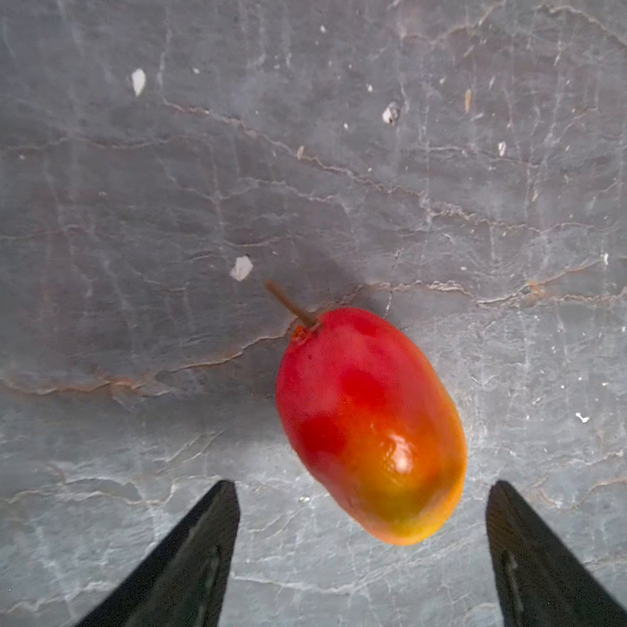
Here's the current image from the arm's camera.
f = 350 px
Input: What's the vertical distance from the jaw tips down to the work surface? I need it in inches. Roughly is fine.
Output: around 2 inches
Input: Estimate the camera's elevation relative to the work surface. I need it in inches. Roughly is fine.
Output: around 5 inches
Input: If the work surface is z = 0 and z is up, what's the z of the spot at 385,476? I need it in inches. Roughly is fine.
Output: around 2 inches
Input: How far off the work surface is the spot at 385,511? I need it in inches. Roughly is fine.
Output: around 2 inches
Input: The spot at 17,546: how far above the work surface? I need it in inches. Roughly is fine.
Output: around 0 inches
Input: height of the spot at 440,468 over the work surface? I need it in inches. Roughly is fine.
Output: around 2 inches
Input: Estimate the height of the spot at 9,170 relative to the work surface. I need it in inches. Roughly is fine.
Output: around 0 inches
